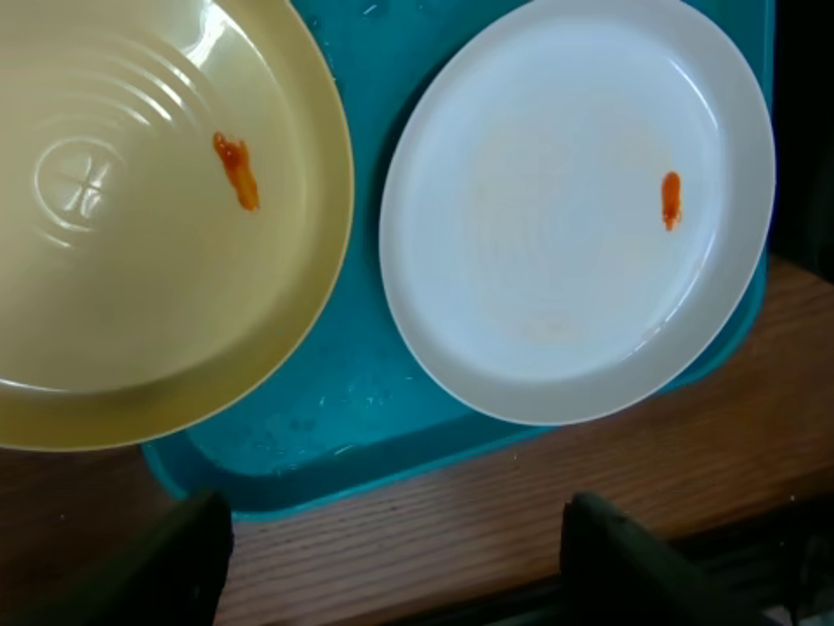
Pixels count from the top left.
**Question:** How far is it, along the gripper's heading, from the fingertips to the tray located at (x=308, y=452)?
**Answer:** About 0.141 m.

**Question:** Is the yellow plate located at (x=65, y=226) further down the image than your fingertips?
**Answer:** No.

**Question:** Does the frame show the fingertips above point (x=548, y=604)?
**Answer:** Yes.

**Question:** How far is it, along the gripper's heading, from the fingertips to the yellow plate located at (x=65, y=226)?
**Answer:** About 0.129 m.

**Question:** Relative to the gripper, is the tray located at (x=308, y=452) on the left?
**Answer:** Yes.

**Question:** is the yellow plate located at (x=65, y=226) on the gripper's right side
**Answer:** No.

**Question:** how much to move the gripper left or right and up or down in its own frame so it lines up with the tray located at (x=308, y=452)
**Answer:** 0.042 m left, 0.104 m down.

